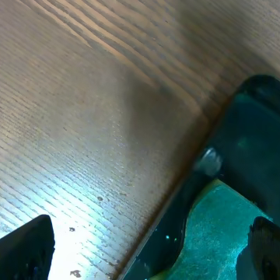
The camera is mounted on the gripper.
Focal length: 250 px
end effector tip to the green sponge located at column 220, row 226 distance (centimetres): 15
